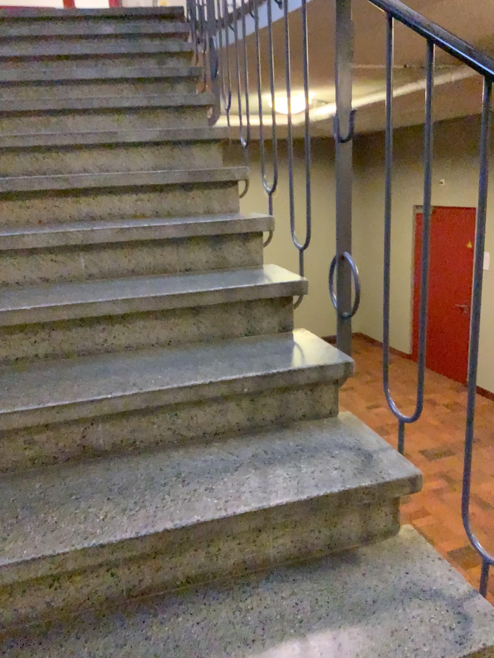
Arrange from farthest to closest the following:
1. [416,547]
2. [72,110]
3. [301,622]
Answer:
[72,110], [416,547], [301,622]

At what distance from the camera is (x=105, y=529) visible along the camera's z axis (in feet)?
3.40

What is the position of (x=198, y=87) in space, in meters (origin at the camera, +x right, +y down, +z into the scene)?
(-0.24, -1.20, 2.82)

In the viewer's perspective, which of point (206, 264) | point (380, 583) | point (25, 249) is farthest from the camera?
point (206, 264)

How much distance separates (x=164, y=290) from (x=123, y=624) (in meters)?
0.91

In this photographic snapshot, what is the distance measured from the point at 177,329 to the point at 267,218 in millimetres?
574

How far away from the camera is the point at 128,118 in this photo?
2506 mm

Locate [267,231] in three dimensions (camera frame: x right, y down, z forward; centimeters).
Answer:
(8, -32, 193)

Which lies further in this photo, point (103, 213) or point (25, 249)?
point (103, 213)

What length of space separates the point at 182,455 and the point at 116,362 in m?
0.35

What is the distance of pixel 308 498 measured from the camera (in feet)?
3.69

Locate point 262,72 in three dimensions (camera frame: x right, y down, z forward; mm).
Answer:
(58, -876, 1923)

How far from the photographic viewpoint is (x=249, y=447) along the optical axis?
1.35 metres

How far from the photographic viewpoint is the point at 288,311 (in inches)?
67.3

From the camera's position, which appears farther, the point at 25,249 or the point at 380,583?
the point at 25,249

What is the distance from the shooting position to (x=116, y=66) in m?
2.88

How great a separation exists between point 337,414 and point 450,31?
2.30 meters

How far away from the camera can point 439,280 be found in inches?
44.0

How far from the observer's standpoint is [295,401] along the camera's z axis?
4.68ft

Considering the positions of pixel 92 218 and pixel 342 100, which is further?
pixel 92 218

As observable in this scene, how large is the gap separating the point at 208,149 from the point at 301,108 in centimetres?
77

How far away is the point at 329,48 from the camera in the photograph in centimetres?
148

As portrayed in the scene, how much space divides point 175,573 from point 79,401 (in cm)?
43
